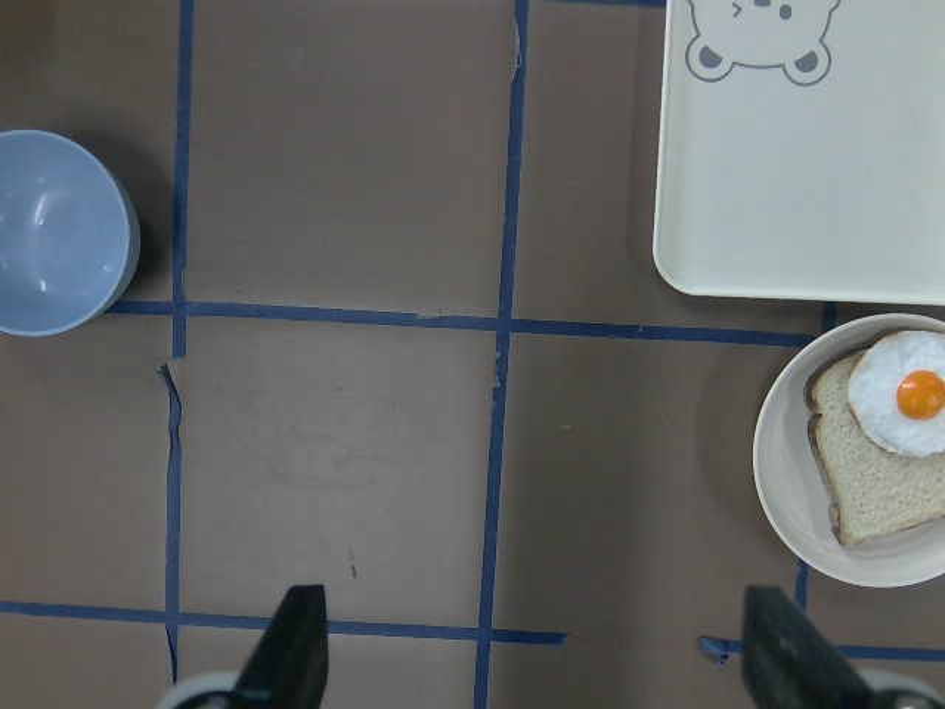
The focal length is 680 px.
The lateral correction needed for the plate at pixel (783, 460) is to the right.
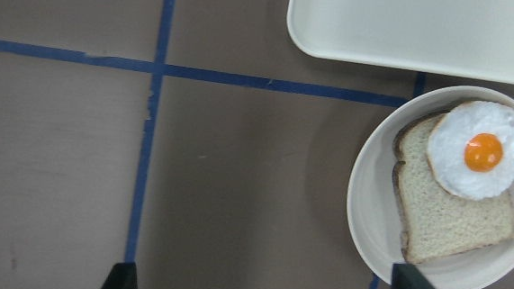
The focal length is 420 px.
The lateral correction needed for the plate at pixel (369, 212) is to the right.
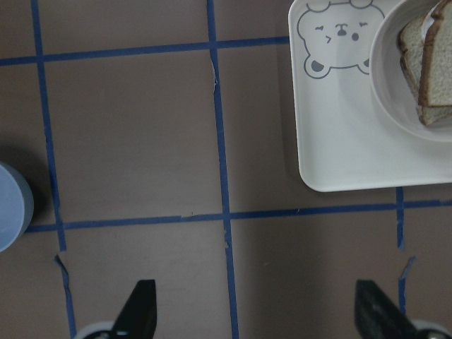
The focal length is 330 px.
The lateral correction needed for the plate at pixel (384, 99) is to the right.
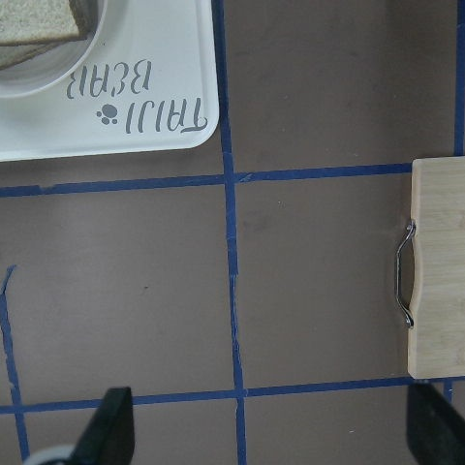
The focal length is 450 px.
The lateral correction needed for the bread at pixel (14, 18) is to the left.
